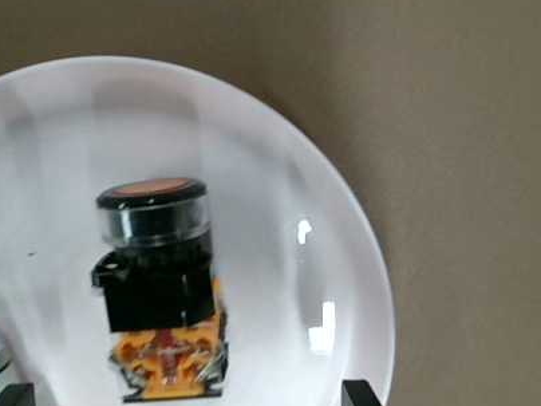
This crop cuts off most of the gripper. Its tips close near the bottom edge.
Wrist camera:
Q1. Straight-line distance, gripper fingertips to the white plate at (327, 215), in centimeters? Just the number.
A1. 7.2

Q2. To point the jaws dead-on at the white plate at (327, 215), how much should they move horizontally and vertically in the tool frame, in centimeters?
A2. 4.5 right, 5.4 up

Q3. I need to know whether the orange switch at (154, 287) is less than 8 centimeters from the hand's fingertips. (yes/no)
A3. Yes

